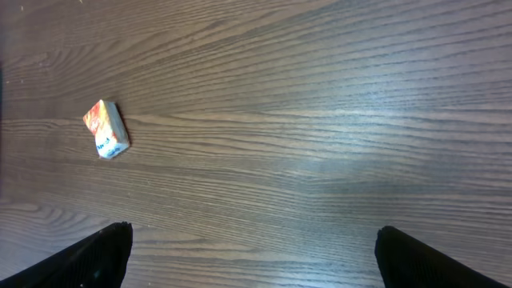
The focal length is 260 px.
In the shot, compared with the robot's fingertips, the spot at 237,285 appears lower.
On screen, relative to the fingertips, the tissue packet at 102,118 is higher.
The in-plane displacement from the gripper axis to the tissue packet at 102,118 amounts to 23 centimetres to the left and 6 centimetres down.
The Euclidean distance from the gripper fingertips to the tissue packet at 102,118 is 37 centimetres.
